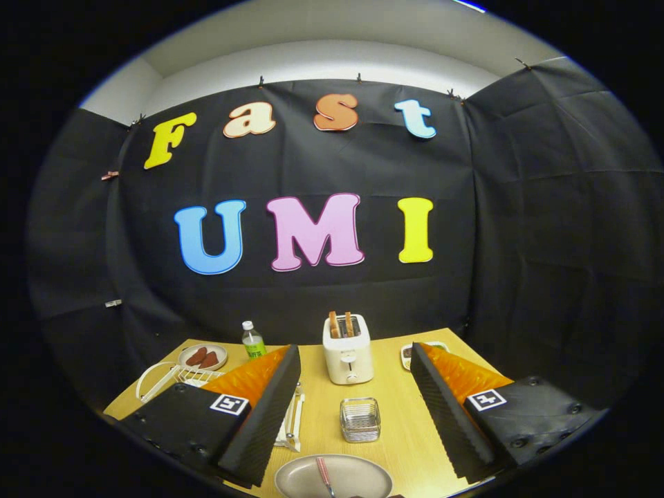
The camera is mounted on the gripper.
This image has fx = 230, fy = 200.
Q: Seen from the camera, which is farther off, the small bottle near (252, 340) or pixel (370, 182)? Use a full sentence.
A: In terms of distance to the camera, between the small bottle near (252, 340) and pixel (370, 182) the larger belongs to pixel (370, 182).
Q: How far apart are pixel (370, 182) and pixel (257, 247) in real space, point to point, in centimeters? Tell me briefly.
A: The Euclidean distance from pixel (370, 182) to pixel (257, 247) measures 51.9 centimeters.
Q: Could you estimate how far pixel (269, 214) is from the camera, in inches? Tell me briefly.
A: Looking through the camera, pixel (269, 214) is about 32.4 inches away.
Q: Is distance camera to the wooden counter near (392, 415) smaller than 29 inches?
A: yep
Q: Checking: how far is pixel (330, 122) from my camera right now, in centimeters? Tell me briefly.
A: Looking through the camera, pixel (330, 122) is about 81.8 centimeters away.
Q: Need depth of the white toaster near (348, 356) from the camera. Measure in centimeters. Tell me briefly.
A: The white toaster near (348, 356) sits 49.2 centimeters from the camera.
